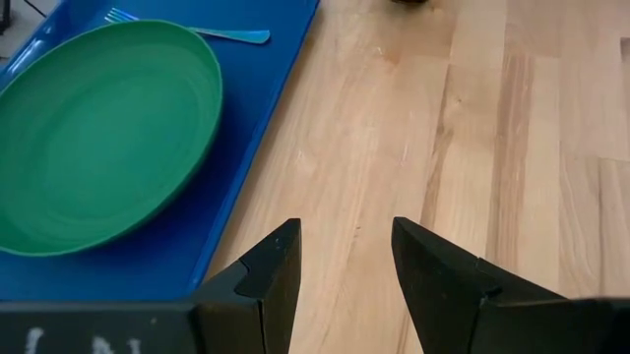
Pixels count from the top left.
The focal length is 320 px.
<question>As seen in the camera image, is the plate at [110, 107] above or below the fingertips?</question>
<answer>above</answer>
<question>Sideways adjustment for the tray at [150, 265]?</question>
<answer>left 0.150 m</answer>
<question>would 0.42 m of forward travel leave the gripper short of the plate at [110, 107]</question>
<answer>no</answer>
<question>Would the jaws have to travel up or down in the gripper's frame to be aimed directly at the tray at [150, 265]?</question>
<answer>down</answer>
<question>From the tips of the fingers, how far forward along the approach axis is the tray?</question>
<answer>0.127 m</answer>
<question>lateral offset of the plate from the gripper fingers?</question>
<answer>left 0.234 m</answer>
